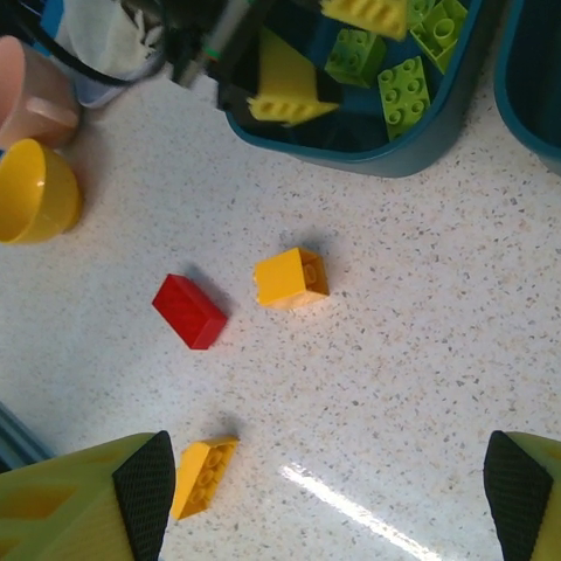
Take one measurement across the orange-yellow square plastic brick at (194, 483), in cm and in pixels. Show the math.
Physical size ≈ 6.4 cm
Edge pixels: (178, 519), (214, 439)
Size in the image = √((214 - 178)² + (519 - 439)²) = 88 px
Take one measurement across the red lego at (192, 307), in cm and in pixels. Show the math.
Physical size ≈ 3.6 cm
Edge pixels: (172, 326), (205, 296)
Size in the image = √((205 - 172)² + (326 - 296)²) = 45 px
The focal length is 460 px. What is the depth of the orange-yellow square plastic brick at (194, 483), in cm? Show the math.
Distance = focal length × physical size / size in the image = 460 × 6.4 / 88 = 33.5 cm
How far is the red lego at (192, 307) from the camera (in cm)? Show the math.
Distance = focal length × physical size / size in the image = 460 × 3.6 / 45 = 36.8 cm
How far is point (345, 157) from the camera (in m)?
0.259
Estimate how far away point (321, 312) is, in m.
0.328
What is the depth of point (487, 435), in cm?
26.2
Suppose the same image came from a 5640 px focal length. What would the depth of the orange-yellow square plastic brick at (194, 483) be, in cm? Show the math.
Distance = focal length × physical size / size in the image = 5640 × 6.4 / 88 = 410.2 cm
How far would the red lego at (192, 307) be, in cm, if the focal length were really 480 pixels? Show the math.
Distance = focal length × physical size / size in the image = 480 × 3.6 / 45 = 38.4 cm
